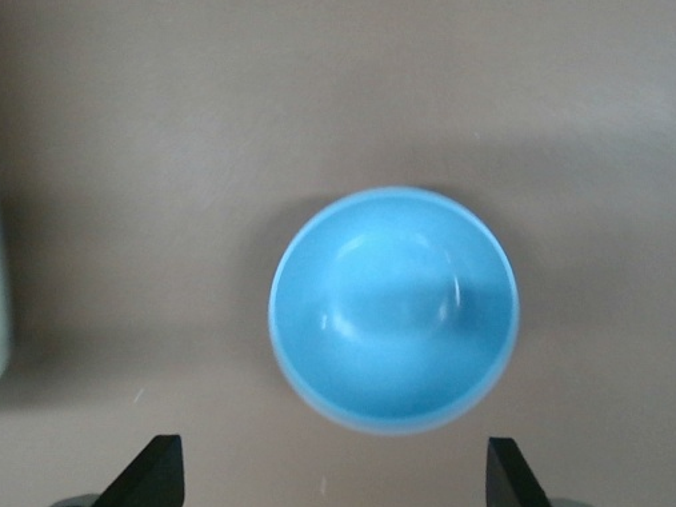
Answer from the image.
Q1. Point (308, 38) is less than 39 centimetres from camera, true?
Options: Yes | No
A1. Yes

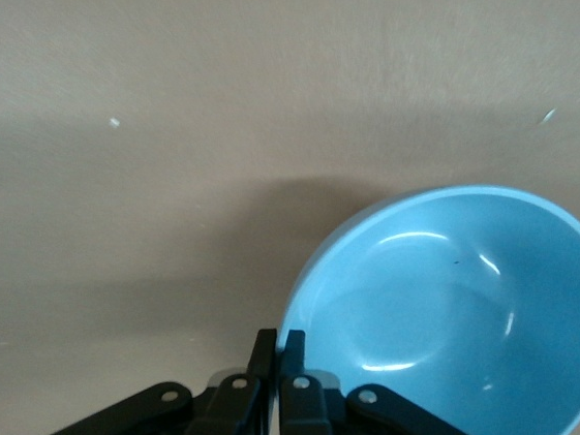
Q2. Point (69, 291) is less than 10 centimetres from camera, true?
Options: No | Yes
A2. No

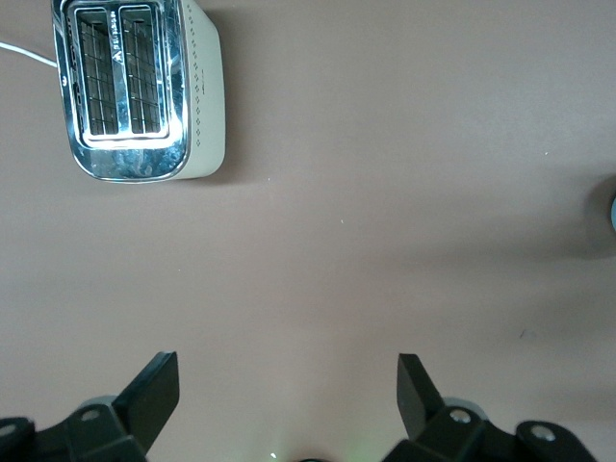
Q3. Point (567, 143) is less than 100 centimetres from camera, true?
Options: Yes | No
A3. Yes

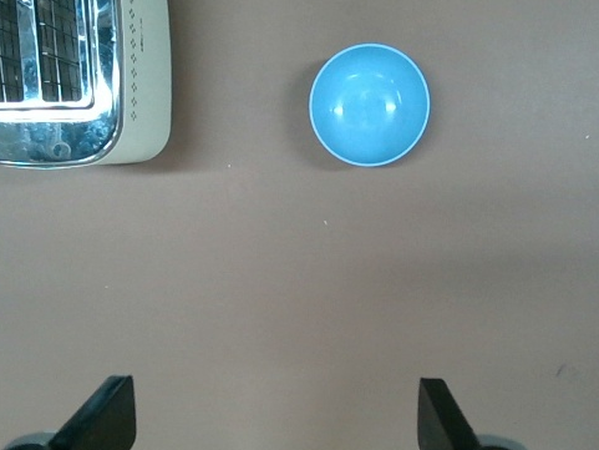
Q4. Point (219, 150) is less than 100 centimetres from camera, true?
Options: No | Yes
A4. Yes

